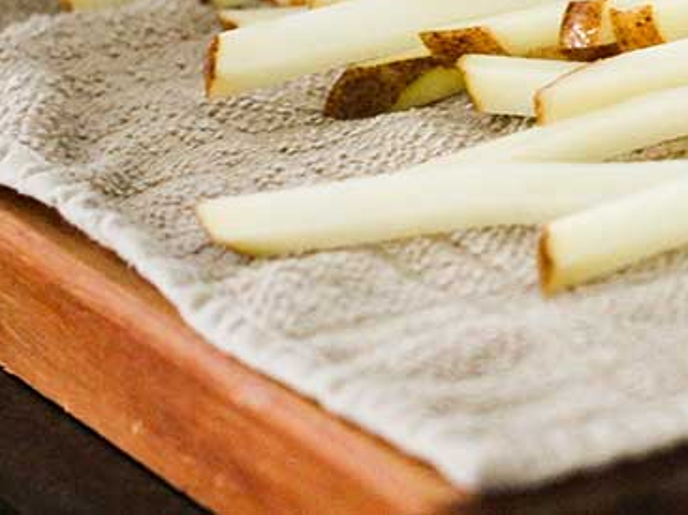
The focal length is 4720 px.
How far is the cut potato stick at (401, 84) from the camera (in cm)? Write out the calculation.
Edges: (323, 106), (463, 80)
Actual span ≈ 2.7 cm
Apparent span = √((463 − 323)² + (106 − 80)²) = 142 px
Depth = focal length × actual span / apparent span = 4720 × 2.7 / 142 = 89.7 cm
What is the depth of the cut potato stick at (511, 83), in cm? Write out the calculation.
Edges: (458, 61), (577, 70)
Actual span ≈ 2.3 cm
Apparent span = √((577 − 458)² + (70 − 61)²) = 119 px
Depth = focal length × actual span / apparent span = 4720 × 2.3 / 119 = 91.2 cm
